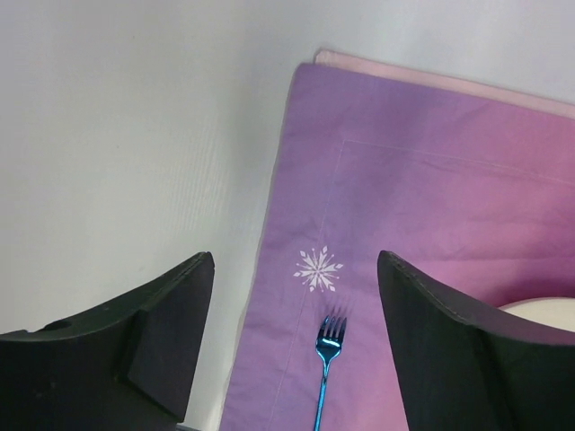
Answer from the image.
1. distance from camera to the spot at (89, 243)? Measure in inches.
about 12.3in
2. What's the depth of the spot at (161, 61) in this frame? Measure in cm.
about 27.1cm
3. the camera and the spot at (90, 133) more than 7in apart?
yes
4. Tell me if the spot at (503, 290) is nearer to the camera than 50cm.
yes
